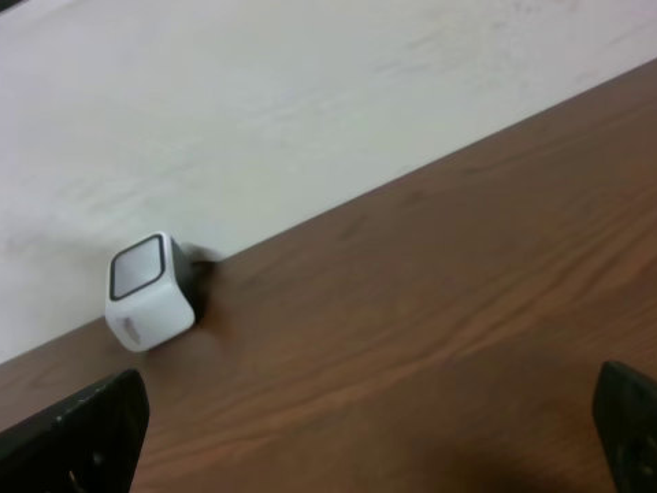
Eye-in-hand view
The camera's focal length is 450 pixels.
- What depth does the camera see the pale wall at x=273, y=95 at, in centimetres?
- roughly 54.3 cm
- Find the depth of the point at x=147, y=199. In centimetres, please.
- roughly 59.5 cm
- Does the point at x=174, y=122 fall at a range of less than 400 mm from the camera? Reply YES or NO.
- NO
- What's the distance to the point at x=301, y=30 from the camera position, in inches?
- roughly 20.2 in
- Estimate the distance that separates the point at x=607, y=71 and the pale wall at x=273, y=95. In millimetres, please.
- roughly 438 mm
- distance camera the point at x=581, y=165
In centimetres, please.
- roughly 43.4 cm
